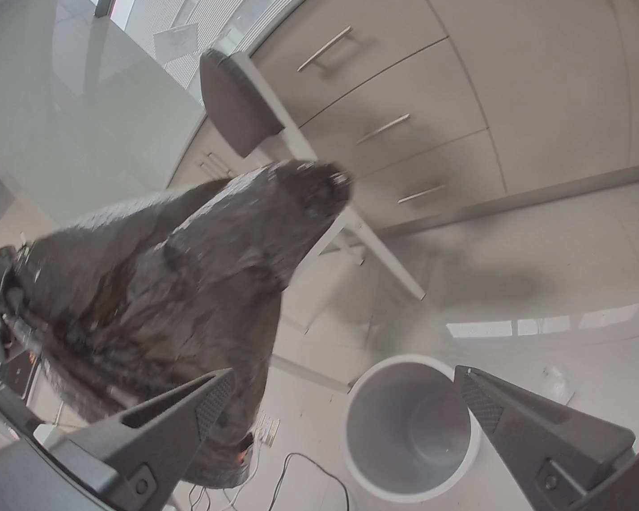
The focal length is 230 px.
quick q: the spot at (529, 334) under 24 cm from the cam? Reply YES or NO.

NO.

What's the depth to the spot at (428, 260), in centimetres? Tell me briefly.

In camera coordinates, the spot at (428, 260) has a depth of 73.8 cm.

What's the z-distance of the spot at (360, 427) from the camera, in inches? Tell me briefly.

The spot at (360, 427) appears at a camera distance of 14.3 in.

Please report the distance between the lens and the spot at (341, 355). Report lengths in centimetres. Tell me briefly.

The depth of the spot at (341, 355) is 74.3 cm.

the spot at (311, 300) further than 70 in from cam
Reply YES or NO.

NO.

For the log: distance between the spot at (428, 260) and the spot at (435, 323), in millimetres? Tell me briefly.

The spot at (435, 323) lies at a distance from the spot at (428, 260) of about 233 mm.

